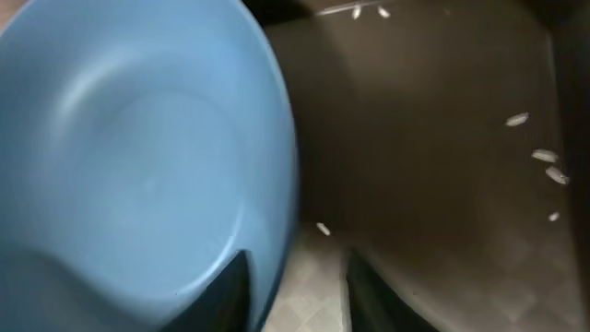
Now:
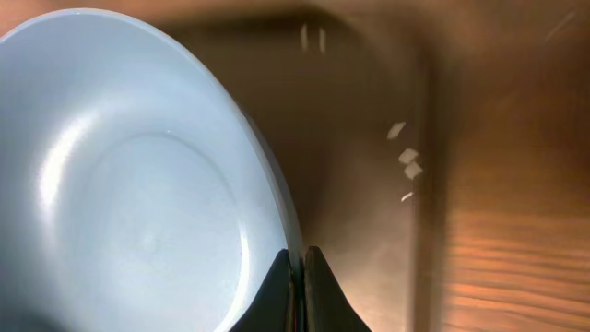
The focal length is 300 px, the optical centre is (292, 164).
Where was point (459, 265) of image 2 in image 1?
out of view
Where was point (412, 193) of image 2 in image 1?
[560, 212]
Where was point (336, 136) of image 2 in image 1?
[421, 140]
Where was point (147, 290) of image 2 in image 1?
out of view
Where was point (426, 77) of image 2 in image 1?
[552, 41]
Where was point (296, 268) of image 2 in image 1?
on the gripper
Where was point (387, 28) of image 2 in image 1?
out of view
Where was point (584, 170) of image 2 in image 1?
out of view
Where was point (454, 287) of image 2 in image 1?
out of view
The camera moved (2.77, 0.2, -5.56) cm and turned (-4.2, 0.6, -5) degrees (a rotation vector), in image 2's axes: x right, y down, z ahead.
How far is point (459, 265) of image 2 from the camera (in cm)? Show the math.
In image 1: out of view, so can't triangulate
Estimated depth ≈ 15.7 cm
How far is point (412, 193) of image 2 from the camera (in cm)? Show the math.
In image 1: (560, 212)
Lens distortion: small
With the camera's turn undone = (560, 212) rotated by (4.2, -0.6, 5) degrees = (547, 212)
Parallax in x = 547 − 412 = 135 px
Pixels from centre = 547 − 292 = 255 px
Depth = (focal length × move right − pixels from centre × move ahead) / parallax = (300 × 2.77 − 255 × (-5.56)) / 135 = (831 − (-1417.8)) / 135 = 2248.8 / 135 = 16.7 cm
